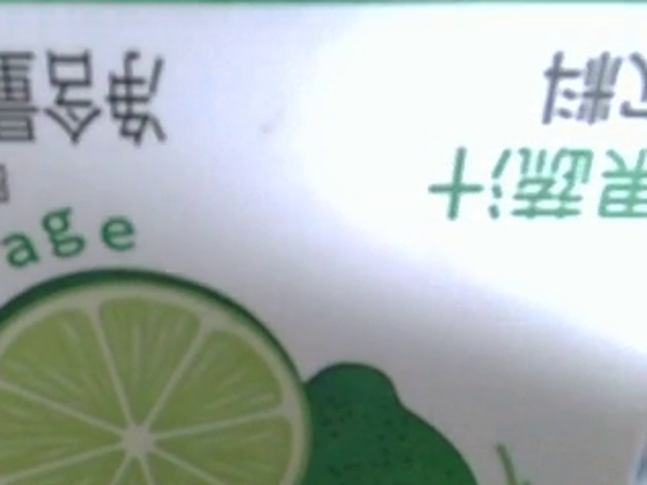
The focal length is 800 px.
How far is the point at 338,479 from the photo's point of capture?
53mm

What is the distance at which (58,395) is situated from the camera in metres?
0.049

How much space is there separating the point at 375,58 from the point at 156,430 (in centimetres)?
2.7

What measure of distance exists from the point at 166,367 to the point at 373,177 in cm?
1.7

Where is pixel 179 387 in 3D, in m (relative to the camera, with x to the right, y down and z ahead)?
(-0.009, 0.009, 0.049)

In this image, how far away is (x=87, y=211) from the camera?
45mm

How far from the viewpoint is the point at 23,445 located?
5.0 cm

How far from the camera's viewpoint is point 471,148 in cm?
4.5

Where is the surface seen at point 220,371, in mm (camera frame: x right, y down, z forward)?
(-6, 8, 49)

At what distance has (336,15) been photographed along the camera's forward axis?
0.137 ft

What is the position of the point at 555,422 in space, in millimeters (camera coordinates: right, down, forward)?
(15, 12, 53)

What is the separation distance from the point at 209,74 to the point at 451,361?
0.075ft

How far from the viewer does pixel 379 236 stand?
0.047 metres

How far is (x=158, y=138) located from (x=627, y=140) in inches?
1.01

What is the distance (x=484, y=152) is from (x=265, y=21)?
14 mm

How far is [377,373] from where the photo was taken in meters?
0.050

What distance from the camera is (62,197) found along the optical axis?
0.044 m
